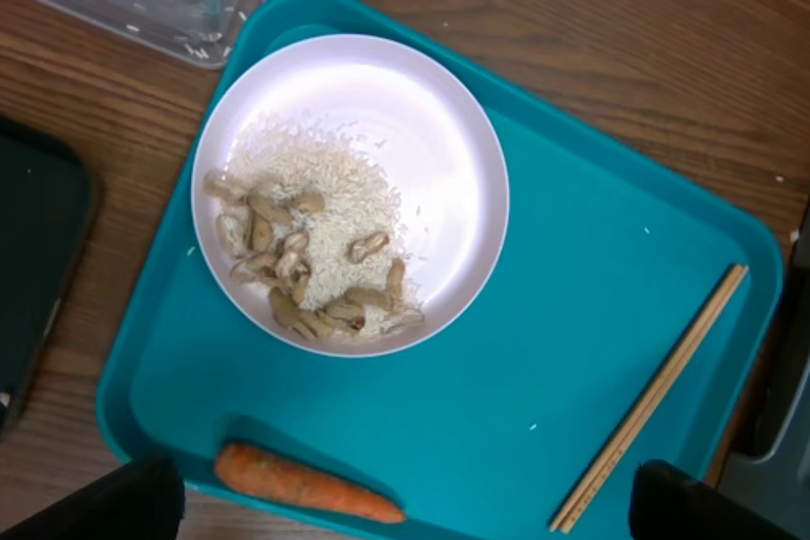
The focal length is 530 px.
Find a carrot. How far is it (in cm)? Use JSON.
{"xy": [256, 472], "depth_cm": 30.5}
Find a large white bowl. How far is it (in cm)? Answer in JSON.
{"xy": [350, 78], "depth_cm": 31.0}
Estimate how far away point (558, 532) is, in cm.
38.8
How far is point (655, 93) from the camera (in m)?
0.367
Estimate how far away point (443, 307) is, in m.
0.335
